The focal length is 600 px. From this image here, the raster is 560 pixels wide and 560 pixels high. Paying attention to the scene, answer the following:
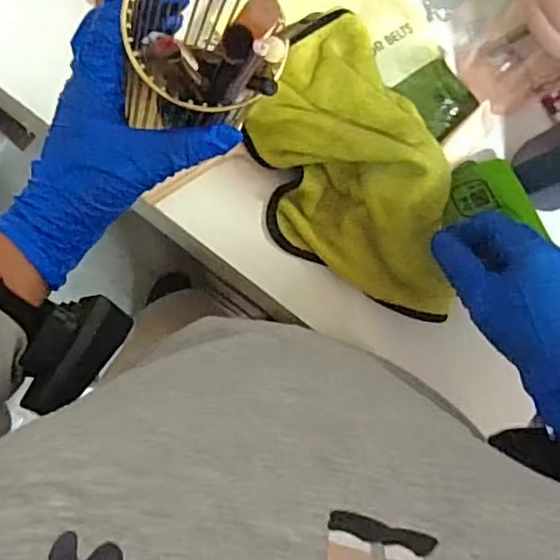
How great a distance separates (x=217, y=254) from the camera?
48.6 centimetres

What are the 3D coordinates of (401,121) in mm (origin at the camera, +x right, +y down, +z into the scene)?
(91, -120, 456)

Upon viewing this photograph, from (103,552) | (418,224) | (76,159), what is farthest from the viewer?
(418,224)

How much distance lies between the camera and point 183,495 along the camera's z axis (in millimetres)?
176

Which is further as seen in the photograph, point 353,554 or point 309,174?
point 309,174

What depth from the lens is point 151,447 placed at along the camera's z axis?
0.19m

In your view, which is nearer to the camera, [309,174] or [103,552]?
[103,552]

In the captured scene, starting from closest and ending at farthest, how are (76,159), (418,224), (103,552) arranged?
(103,552) < (76,159) < (418,224)

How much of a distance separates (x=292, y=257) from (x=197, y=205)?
8.8 centimetres

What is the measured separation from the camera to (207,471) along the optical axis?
184 mm

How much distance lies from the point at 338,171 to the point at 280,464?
0.31m

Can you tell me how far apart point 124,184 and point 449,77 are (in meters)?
0.31

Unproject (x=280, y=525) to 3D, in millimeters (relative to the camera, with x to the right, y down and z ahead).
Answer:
(0, 69, 173)

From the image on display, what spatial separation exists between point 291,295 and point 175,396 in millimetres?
262

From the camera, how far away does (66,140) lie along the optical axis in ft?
1.01

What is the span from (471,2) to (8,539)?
52.8 cm

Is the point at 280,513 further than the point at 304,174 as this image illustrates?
No

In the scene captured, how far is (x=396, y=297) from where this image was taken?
0.48 meters

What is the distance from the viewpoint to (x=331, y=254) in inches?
18.80

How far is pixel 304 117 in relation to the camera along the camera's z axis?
45.2 cm

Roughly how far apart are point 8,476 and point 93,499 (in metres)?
0.03

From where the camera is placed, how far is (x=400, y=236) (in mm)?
456

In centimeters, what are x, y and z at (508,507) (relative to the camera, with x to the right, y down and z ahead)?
(7.4, 7.4, 20.2)
